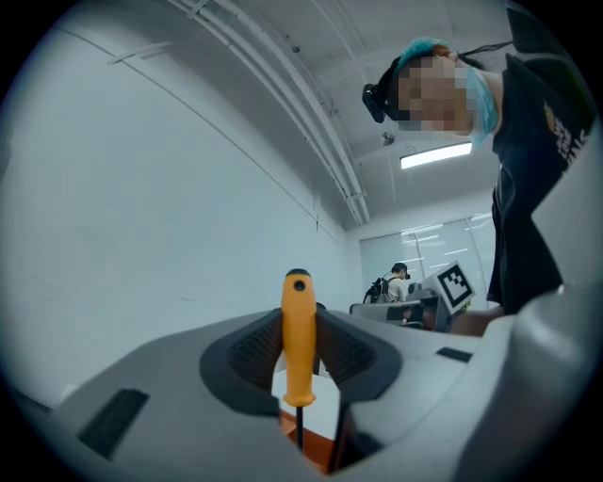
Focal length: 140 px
Is pixel column 274, row 254 or pixel column 410, row 211 the nearer one?
pixel column 274, row 254
Compute the depth of pixel column 315, row 122 in camera coordinates. Give it in cm. Number only.
126
Guess how far pixel column 242, row 125 is from the lens. Give it in cm. Number only.
103
From pixel column 274, row 254, how far is pixel column 374, row 197? Give it in cm. Number only.
288
Estimate the camera's range to pixel column 371, row 167. Give it in cm. Number only.
263
For this image, determine the depth of pixel column 387, row 212. Give it in cm. Number only.
267
From where this photo was taken, how far away is pixel column 374, row 197? Give it in cm. Number only.
295
